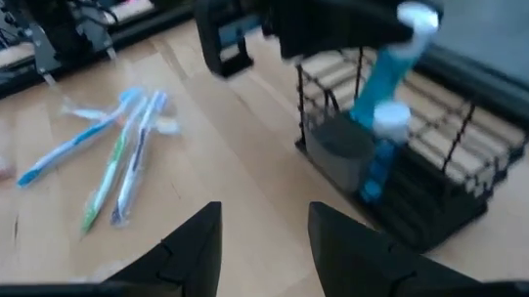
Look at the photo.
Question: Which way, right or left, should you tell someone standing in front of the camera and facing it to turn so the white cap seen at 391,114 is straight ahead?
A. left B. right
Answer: A

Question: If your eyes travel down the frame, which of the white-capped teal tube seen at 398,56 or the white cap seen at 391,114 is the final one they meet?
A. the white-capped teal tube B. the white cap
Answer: B

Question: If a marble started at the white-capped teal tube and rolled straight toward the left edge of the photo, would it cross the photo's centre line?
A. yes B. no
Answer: A

